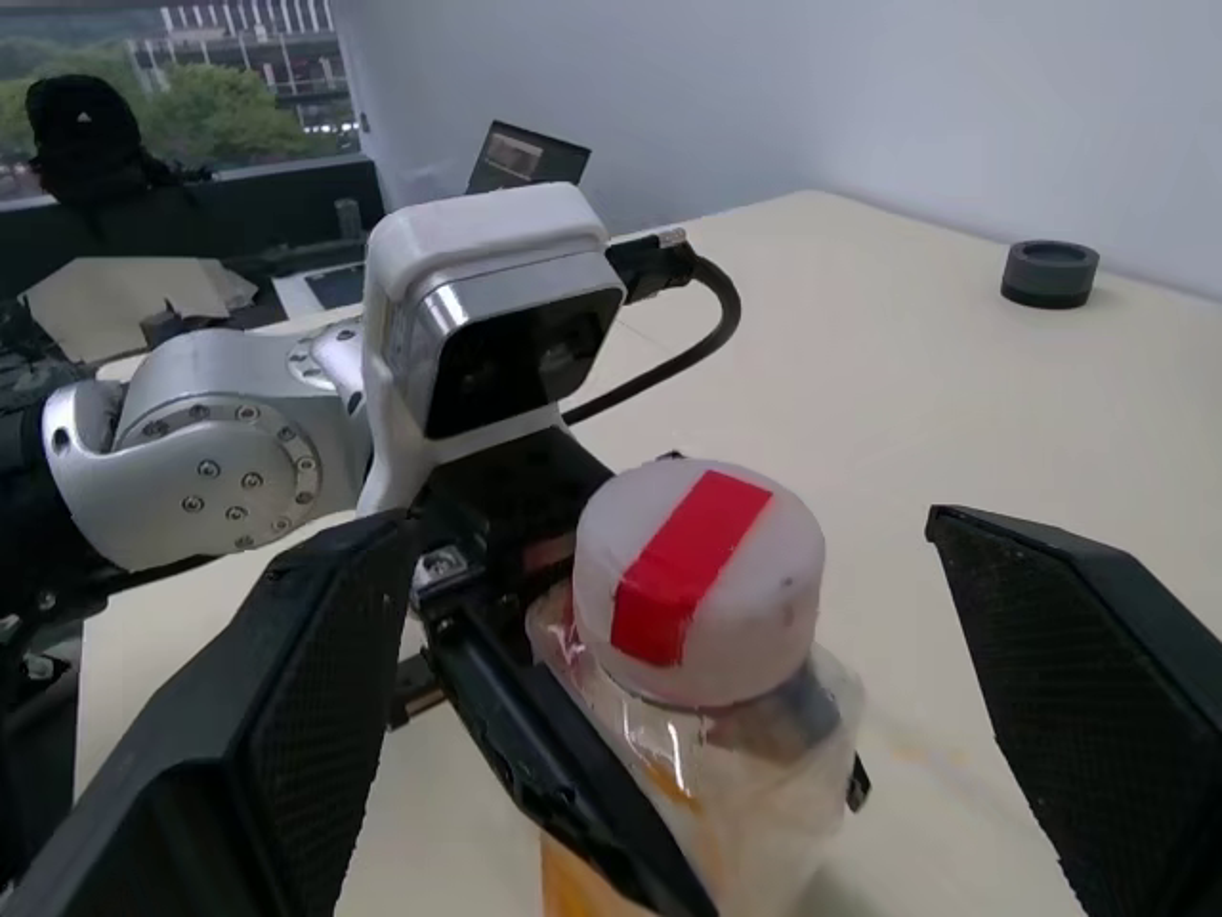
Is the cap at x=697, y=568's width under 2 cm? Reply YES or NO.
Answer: NO
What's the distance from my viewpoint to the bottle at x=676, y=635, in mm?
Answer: 113 mm
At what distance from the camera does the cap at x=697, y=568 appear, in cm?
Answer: 11 cm
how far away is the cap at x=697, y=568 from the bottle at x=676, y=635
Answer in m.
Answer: 0.01 m
